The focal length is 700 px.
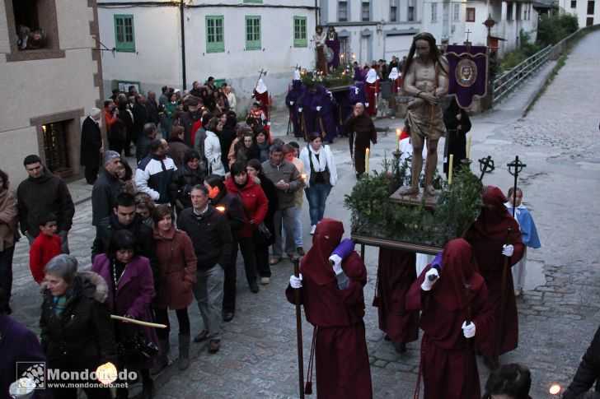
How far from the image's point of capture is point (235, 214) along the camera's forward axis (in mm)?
8414

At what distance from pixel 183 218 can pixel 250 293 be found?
2.14 metres

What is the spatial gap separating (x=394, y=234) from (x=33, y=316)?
4.70m

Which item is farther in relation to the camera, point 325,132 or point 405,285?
point 325,132

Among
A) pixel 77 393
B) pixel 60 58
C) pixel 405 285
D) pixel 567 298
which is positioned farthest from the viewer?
pixel 60 58

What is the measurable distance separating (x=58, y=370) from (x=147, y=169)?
4.23 metres

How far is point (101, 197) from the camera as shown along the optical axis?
820 centimetres

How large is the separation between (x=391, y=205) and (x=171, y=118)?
1193 centimetres

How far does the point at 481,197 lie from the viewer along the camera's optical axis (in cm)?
714

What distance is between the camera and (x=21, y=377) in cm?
489

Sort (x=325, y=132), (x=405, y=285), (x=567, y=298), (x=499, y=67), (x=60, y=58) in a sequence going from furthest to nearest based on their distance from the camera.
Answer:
(x=499, y=67), (x=325, y=132), (x=60, y=58), (x=567, y=298), (x=405, y=285)

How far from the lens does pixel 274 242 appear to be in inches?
398

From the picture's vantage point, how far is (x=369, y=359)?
757 cm

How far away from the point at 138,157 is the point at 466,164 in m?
6.91

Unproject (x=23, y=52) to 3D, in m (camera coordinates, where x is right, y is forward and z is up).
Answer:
(-5.63, 14.30, 3.00)

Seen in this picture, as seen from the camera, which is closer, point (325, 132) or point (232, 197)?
point (232, 197)

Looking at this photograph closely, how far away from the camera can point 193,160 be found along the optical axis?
9.33m

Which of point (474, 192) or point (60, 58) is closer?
point (474, 192)

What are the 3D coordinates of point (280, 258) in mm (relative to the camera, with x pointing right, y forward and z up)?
(-290, 10523, -889)

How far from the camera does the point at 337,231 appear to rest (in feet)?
20.2

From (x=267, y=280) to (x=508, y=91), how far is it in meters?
22.0

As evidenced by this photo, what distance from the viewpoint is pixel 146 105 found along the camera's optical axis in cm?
1817

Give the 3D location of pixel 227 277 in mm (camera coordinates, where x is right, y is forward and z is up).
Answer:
(-872, 8406, -937)
